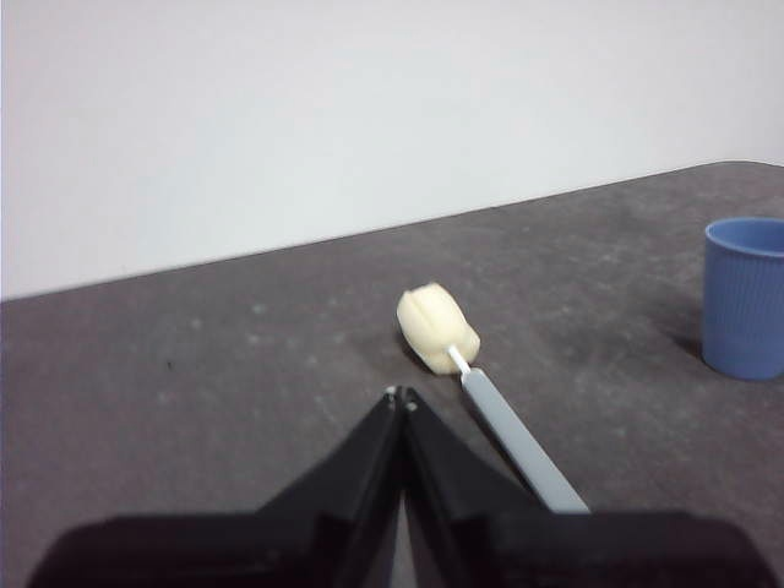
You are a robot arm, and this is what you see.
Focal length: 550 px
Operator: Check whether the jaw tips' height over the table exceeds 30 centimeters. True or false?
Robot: false
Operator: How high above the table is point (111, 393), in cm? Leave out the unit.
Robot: 0.0
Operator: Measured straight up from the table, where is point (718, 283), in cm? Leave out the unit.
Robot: 7.6
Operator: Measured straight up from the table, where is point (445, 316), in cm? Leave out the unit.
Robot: 4.6
